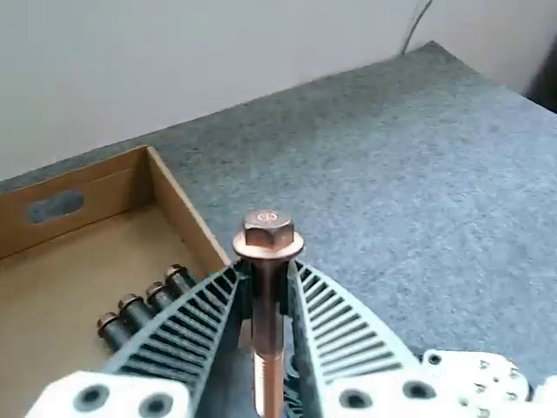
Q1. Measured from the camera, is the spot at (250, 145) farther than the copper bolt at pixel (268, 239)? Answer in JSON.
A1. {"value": true}

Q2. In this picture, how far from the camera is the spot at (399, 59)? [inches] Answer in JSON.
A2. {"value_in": 25.8}

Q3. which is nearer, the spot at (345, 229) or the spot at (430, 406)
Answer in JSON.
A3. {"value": "spot at (430, 406)"}

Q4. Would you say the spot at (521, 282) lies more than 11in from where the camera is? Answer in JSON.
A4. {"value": true}

